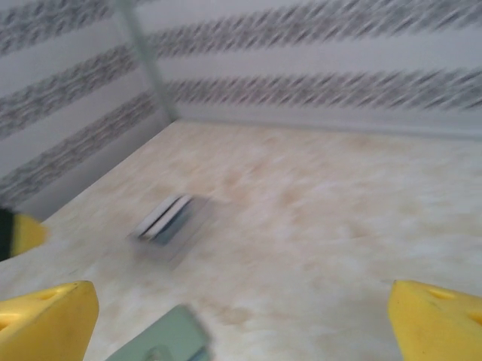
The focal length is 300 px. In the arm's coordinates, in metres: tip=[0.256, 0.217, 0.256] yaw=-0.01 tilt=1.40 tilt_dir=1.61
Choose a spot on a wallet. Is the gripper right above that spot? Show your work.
Wallet: pixel (162, 342)
Going straight down, the gripper lands: below the image
Error right in the image ≈ -0.158 m
Error up in the image ≈ 0.111 m
Image right, in the arm's axes = (cos(yaw), sin(yaw)) = (cos(-0.01), sin(-0.01)) = (1.000, -0.010)
Image up, in the arm's axes = (-sin(yaw), cos(yaw)) = (0.010, 1.000)
Move = error right × image right + error up × image up = -0.158 × (1.000, -0.010) + 0.111 × (0.010, 1.000) = (-0.157, 0.113) m
Goal = tip + move = (0.256, 0.217) + (-0.157, 0.113) = (0.099, 0.330) m
Distance to move = √((-0.157)² + 0.113²) = 0.193 m
Lined up (within 0.02 m)? 0.193 ≥ 0.02, so no
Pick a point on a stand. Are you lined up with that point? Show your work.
Stand: pixel (169, 218)
Going straight down, the gripper lands: below the image
Error right in the image ≈ -0.172 m
Error up in the image ≈ 0.292 m
Image right, in the arm's axes = (cos(yaw), sin(yaw)) = (cos(-0.01), sin(-0.01)) = (1.000, -0.010)
Image up, in the arm's axes = (-sin(yaw), cos(yaw)) = (0.010, 1.000)
Move = error right × image right + error up × image up = -0.172 × (1.000, -0.010) + 0.292 × (0.010, 1.000) = (-0.169, 0.294) m
Goal = tip + move = (0.256, 0.217) + (-0.169, 0.294) = (0.087, 0.511) m
Distance to move = √((-0.169)² + 0.294²) = 0.339 m
Lined up (within 0.02 m)? 0.339 ≥ 0.02, so no
